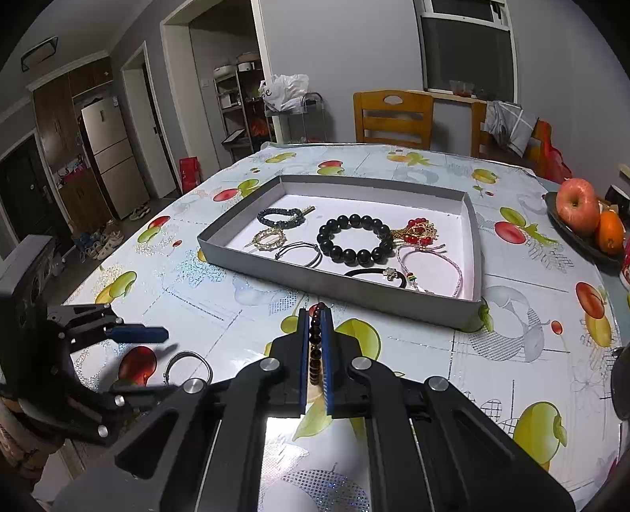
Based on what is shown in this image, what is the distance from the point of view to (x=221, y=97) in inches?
82.81

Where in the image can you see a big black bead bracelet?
[357,240]

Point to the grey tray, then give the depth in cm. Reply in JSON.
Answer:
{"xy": [339, 287], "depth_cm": 19.9}

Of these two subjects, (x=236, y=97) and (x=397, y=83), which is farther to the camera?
(x=236, y=97)

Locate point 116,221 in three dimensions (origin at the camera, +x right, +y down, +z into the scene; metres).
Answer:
(-2.756, -0.490, 2.541)

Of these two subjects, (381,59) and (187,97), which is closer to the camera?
(381,59)

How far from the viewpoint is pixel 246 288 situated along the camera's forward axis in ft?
0.802

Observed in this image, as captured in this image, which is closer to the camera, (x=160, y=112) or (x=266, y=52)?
(x=266, y=52)

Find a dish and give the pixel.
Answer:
[573, 242]

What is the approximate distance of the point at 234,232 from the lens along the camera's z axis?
322 mm

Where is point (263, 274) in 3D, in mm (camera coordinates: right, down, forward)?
(-51, 19, 239)

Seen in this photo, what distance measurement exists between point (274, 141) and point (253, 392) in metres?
2.748

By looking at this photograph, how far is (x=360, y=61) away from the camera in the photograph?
3.227 ft

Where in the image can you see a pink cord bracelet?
(433, 268)

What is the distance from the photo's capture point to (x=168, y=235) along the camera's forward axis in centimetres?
36.4

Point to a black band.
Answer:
[377, 276]

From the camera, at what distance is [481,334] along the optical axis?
0.163 metres

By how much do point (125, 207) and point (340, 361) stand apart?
372.2cm

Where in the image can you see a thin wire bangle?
(298, 254)

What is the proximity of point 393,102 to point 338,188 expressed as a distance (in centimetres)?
100.5

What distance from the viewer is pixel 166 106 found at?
1788 millimetres

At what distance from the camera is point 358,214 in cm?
32.5

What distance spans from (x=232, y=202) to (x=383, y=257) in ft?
0.979
